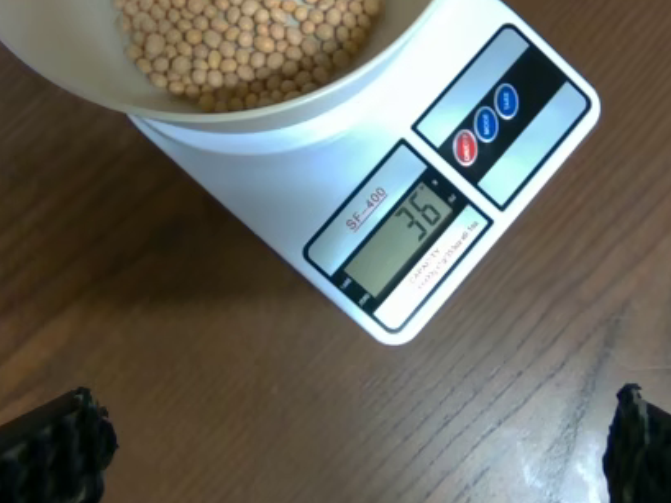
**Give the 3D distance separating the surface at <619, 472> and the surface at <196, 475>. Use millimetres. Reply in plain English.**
The distance separating the surface at <619, 472> and the surface at <196, 475> is roughly 199 mm.

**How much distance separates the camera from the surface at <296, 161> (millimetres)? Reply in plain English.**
The estimated depth of the surface at <296, 161> from the camera is 234 mm.

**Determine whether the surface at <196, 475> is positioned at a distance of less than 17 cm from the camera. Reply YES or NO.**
NO

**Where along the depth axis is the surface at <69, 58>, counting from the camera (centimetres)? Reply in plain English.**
The camera is separated from the surface at <69, 58> by 18 cm.

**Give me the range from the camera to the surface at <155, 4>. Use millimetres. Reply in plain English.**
The distance from the camera to the surface at <155, 4> is 217 mm.

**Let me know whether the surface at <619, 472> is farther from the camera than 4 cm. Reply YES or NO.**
YES

